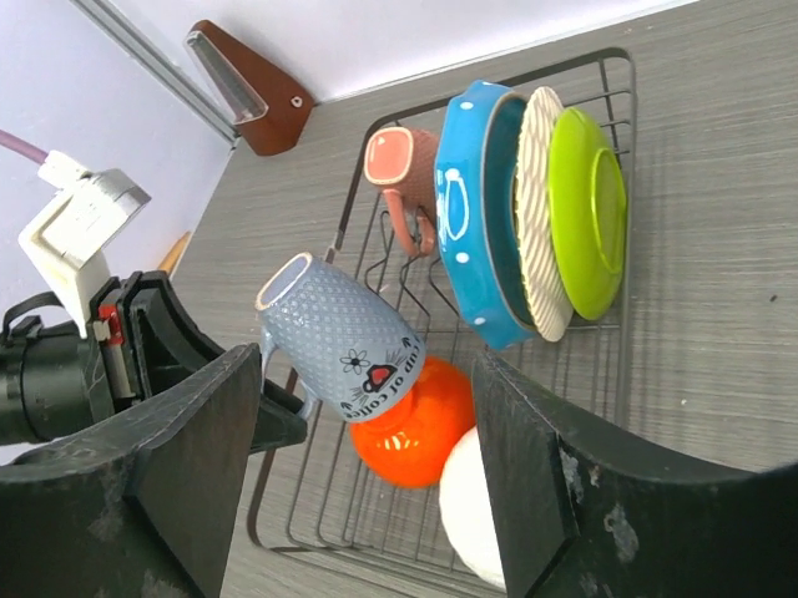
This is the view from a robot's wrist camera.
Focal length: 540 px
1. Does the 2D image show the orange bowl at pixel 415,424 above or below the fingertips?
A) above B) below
B) below
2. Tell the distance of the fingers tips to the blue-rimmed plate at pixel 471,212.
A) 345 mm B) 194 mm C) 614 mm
B) 194 mm
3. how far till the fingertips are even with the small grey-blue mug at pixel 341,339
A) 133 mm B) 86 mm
B) 86 mm
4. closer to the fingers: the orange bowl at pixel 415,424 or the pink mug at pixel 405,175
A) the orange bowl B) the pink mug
A) the orange bowl
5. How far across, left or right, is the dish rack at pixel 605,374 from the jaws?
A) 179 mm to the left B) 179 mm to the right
B) 179 mm to the right
